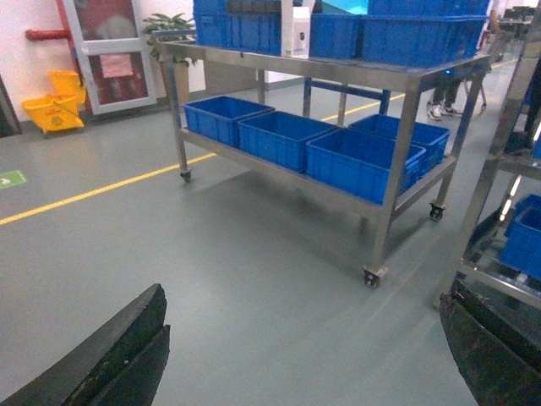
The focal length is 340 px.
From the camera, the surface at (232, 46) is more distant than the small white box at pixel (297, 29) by 1.2 ft.
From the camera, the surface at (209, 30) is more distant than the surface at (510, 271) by 1.6 ft.
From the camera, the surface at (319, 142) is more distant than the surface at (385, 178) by 1.0 ft.
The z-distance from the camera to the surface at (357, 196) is 4.7 ft.
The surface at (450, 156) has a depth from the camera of 5.9 ft.
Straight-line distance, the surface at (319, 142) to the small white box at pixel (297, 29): 1.6 ft.
